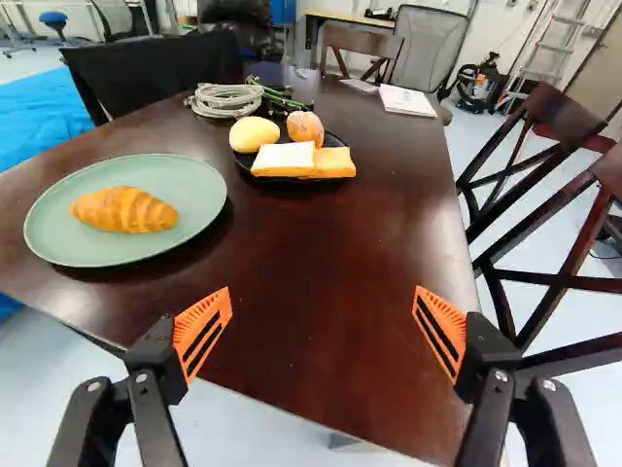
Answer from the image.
[request] Does a 0.1 meters opening suffice to grasp the croissant located at (125, 209) across its width? Answer in JSON.
[reply] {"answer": true}
[request] Between the dark wooden table located at (331, 293) and the croissant located at (125, 209), what's the distance? I need it in meters. Answer in JSON.
[reply] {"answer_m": 0.28}
[request] what depth is the dark wooden table located at (331, 293) at
I need it in meters. Answer in JSON.
[reply] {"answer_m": 0.28}
